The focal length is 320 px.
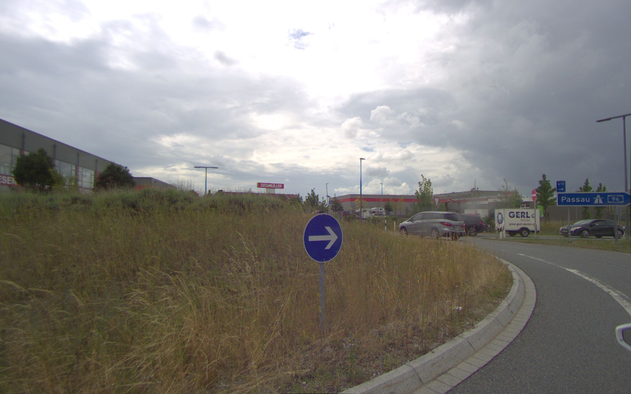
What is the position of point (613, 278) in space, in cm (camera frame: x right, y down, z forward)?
(640, 166, 700)

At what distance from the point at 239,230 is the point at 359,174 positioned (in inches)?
1026

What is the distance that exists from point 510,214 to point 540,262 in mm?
17995

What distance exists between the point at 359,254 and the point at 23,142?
52.0 m

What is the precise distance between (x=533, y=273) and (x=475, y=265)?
1.47 m

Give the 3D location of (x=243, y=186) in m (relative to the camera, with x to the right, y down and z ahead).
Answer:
(-2.62, -0.42, 11.37)

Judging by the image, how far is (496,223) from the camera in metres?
25.7

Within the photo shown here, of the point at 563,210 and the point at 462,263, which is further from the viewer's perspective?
the point at 563,210

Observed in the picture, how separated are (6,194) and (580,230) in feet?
104

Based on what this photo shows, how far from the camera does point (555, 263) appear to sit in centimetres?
884

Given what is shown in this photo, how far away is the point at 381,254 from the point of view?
8.34 m

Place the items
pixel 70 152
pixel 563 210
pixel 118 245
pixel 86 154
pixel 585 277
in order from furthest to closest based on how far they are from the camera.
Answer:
pixel 563 210 > pixel 86 154 > pixel 70 152 > pixel 585 277 > pixel 118 245

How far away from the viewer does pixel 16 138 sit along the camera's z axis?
39684mm

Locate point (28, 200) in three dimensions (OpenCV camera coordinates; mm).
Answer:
(-6751, 22, 7547)

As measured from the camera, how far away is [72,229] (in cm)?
584

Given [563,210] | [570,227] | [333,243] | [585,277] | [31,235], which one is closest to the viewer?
[333,243]

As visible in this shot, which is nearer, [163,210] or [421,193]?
[163,210]

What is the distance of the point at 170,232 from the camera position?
260 inches

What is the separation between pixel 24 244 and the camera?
5.48 metres

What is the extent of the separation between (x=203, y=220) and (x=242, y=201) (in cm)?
237

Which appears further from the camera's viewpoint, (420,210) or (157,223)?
(420,210)

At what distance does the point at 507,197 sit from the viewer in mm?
43228

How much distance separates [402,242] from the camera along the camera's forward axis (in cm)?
1050
